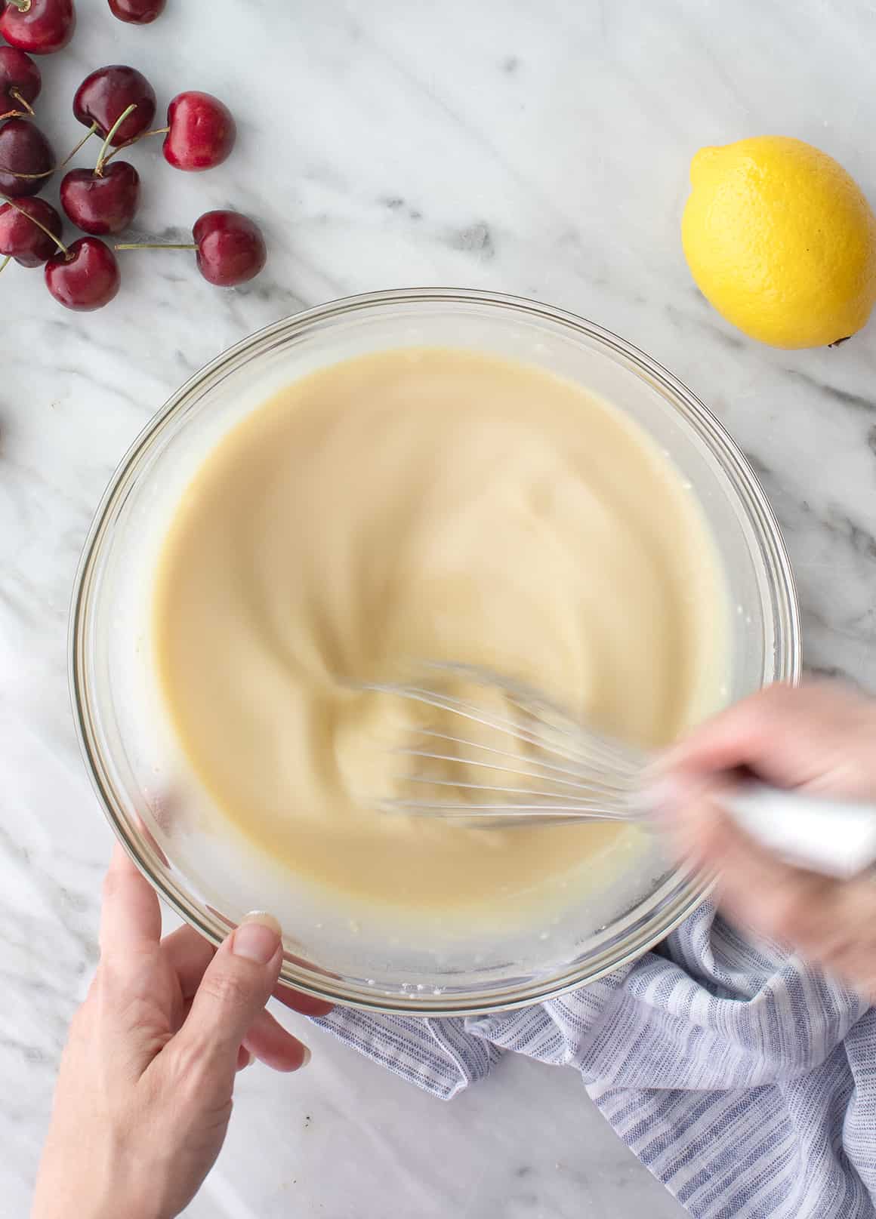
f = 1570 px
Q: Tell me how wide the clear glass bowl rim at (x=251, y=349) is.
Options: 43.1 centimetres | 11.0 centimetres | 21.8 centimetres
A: 21.8 centimetres
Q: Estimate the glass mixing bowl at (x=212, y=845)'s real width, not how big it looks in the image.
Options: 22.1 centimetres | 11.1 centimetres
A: 22.1 centimetres
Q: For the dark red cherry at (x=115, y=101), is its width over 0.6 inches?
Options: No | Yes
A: Yes
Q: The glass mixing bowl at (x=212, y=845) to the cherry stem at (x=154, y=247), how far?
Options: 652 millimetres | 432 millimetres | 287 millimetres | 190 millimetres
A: 190 millimetres
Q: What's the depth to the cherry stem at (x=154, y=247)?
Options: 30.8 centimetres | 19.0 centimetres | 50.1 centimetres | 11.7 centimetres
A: 50.1 centimetres
